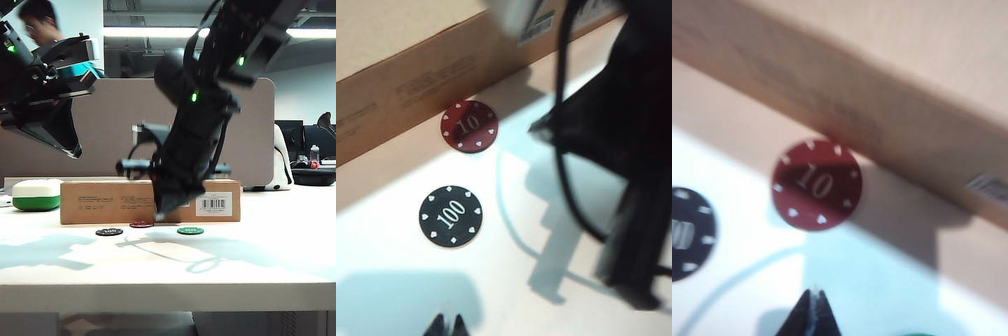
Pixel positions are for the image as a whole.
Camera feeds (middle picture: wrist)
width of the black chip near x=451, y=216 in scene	38 mm
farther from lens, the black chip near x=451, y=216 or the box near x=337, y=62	the black chip
